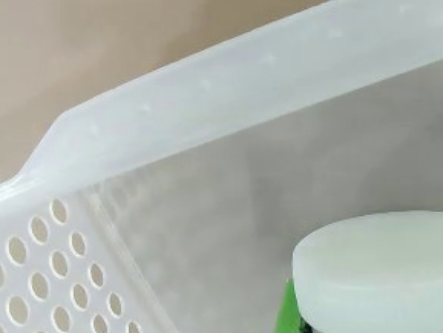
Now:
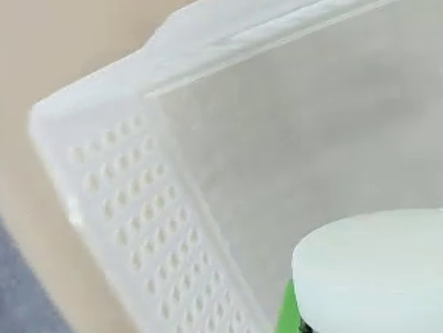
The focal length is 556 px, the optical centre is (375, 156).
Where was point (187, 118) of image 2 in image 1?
[127, 201]
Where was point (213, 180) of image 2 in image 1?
[169, 281]
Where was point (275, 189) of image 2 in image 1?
[256, 296]
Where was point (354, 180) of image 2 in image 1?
hidden
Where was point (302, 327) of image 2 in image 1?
on the gripper
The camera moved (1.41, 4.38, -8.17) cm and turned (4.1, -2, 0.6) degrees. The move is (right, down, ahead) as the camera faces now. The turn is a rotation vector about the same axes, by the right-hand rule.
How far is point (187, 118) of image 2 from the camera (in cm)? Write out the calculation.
Match in image 1: (127, 201)
Lens distortion: too large to triangulate
Depth ≈ 24.6 cm
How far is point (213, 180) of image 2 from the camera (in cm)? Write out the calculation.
Match in image 1: (169, 281)
Lens distortion: too large to triangulate
Depth ≈ 25.5 cm
